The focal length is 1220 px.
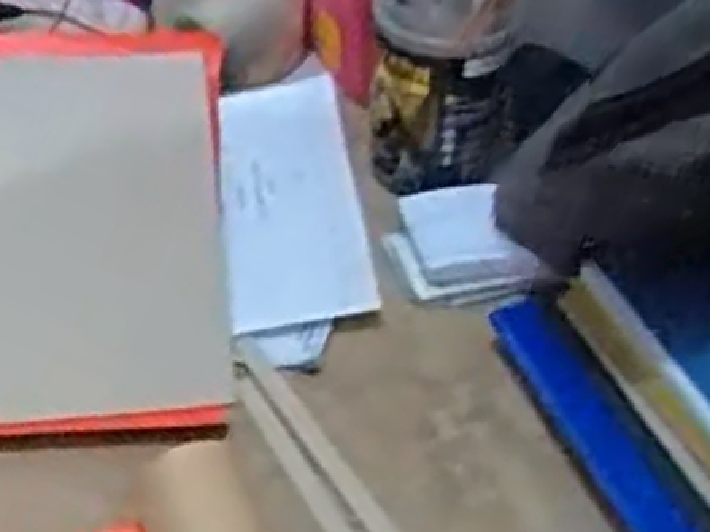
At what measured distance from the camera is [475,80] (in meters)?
0.728

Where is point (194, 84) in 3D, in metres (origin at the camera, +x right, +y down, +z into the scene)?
(-0.106, -0.120, 0.809)

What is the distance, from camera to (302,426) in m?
0.652

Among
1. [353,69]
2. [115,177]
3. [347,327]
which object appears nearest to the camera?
[347,327]

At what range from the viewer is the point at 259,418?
0.653 metres

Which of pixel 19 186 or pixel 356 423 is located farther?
pixel 19 186

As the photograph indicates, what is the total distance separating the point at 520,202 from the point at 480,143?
0.061 metres

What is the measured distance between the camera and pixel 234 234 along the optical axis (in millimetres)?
756

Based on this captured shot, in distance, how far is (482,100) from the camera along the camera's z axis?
0.737 metres

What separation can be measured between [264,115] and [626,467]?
0.349 meters

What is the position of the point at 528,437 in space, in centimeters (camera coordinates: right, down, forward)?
(9.1, 9.0, 64.2)

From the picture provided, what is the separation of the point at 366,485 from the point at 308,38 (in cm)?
41.4

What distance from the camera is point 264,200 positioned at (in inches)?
30.38

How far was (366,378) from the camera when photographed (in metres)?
0.684

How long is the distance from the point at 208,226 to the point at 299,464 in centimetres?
19.4

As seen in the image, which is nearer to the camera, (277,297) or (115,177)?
(277,297)

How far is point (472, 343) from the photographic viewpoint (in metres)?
0.696

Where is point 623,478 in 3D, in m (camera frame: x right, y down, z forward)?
(0.133, 0.106, 0.605)

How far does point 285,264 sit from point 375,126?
12.0cm

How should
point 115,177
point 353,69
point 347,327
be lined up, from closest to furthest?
point 347,327 < point 115,177 < point 353,69

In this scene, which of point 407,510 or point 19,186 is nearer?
point 407,510

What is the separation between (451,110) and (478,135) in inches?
0.92

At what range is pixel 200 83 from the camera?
80.9 centimetres
